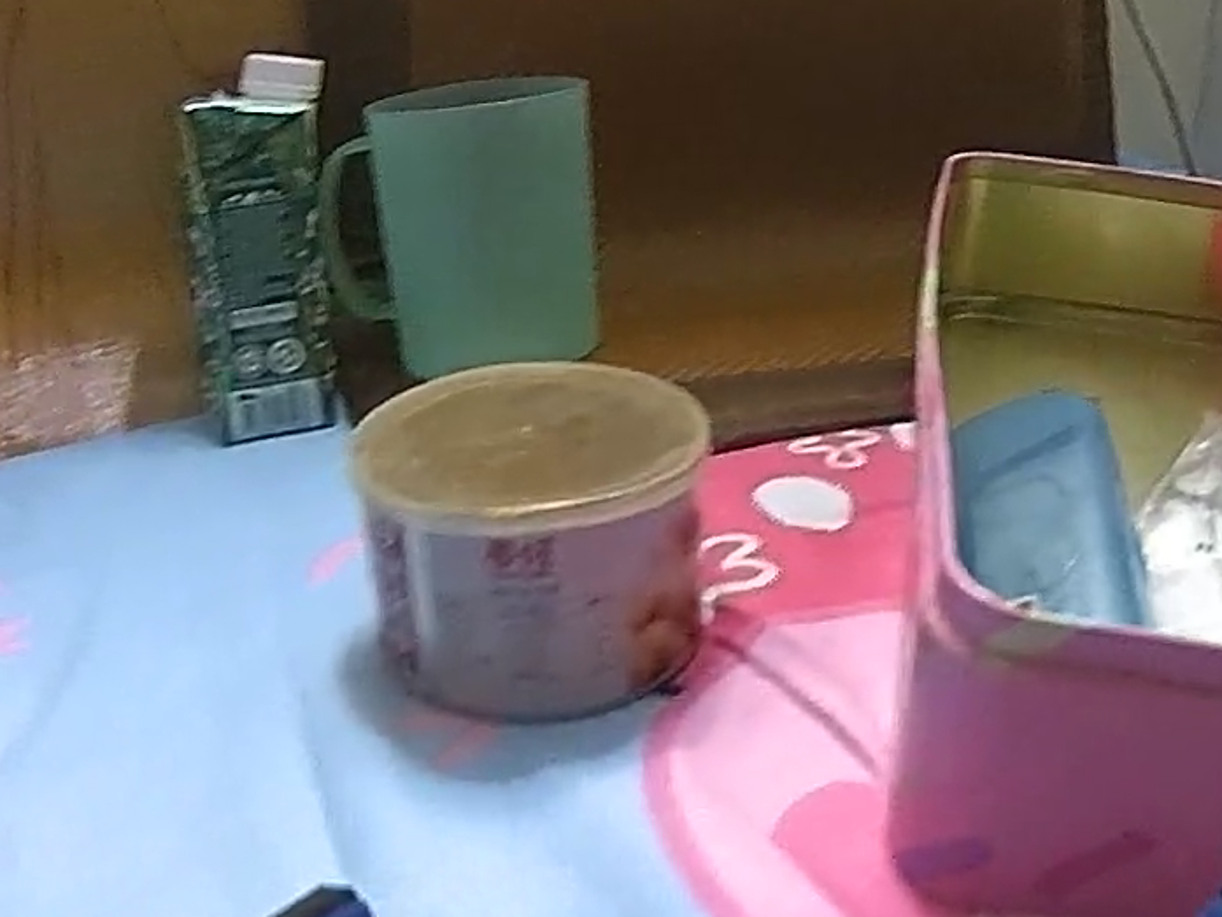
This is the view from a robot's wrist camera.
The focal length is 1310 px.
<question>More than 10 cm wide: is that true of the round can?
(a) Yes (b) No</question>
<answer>(b)</answer>
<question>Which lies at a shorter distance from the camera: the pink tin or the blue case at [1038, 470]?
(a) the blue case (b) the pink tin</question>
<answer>(b)</answer>
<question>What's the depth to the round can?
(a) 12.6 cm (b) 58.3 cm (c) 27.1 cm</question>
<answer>(c)</answer>
